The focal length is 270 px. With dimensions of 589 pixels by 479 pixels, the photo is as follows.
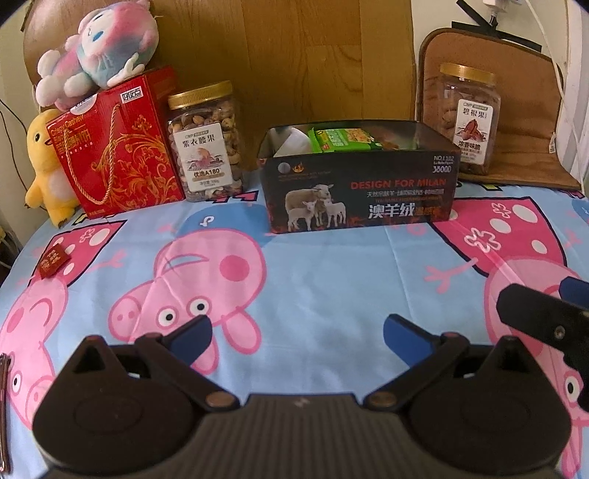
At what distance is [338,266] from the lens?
0.242m

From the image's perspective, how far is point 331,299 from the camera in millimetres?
217

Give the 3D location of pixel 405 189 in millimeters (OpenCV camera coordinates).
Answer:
(102, -63, 251)

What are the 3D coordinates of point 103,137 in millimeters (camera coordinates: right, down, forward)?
(-276, -161, 283)

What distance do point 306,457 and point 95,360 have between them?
0.254ft

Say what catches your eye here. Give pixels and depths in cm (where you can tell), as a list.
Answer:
- pecan jar [465, 118]: 30.3 cm
- yellow plush duck [44, 165]
- cashew jar [204, 141]: 30.5 cm
- small red packet [53, 262]
- red gift box [118, 147]: 29.9 cm
- Peppa Pig cloth [331, 265]: 24.4 cm

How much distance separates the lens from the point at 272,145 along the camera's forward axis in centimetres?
32.0

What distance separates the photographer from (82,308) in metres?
0.225

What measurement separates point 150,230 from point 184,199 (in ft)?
0.247

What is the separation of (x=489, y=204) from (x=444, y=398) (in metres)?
0.336

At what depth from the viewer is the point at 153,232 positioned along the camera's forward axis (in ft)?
1.020

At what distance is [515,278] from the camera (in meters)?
0.203

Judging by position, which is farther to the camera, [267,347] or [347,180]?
[347,180]

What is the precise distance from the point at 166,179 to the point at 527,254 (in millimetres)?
466

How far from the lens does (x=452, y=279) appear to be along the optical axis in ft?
0.709

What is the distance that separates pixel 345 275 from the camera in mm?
233

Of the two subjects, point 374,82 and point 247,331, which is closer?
point 247,331

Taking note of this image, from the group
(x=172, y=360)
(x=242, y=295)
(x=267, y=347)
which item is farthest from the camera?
(x=242, y=295)
